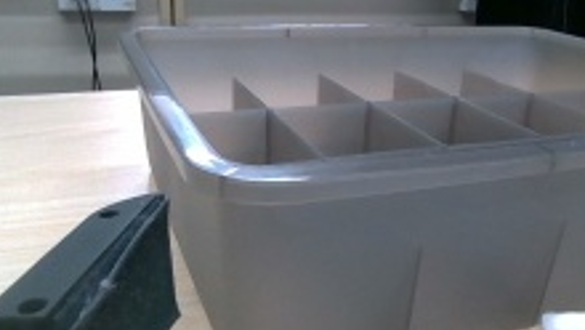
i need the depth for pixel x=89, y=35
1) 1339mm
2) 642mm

1

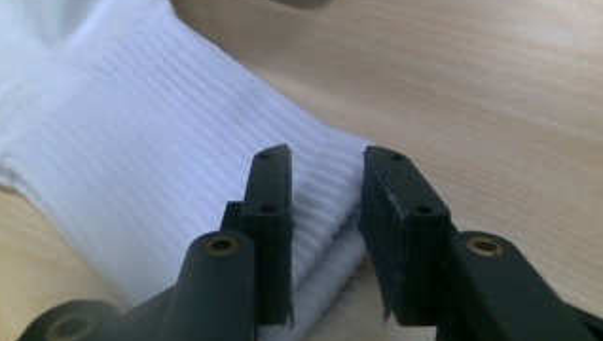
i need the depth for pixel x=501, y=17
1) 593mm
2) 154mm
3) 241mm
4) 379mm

2

